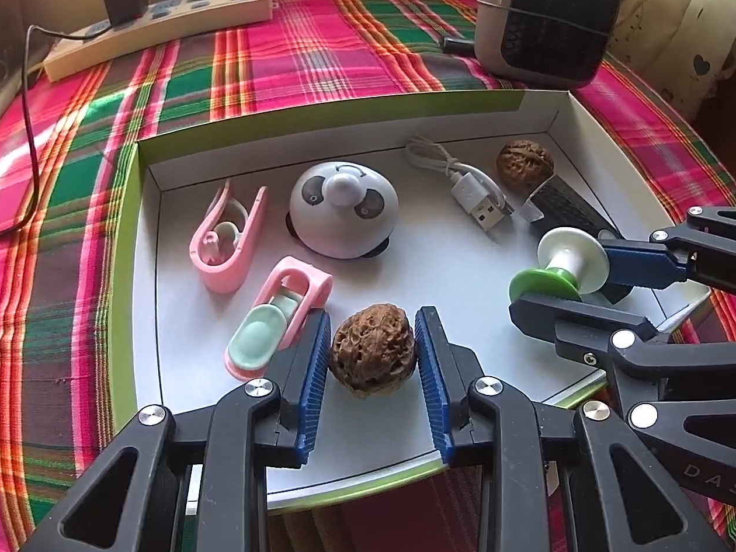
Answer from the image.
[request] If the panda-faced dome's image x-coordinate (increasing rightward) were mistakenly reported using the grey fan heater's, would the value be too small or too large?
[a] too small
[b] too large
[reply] b
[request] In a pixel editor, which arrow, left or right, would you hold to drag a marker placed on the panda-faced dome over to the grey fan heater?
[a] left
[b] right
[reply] b
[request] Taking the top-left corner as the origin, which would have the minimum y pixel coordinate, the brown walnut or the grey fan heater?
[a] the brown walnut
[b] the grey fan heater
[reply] b
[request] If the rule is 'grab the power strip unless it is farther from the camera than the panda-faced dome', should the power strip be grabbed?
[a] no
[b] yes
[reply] a
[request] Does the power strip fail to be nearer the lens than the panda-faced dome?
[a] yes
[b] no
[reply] a
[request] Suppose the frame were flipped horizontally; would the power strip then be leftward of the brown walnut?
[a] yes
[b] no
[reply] b
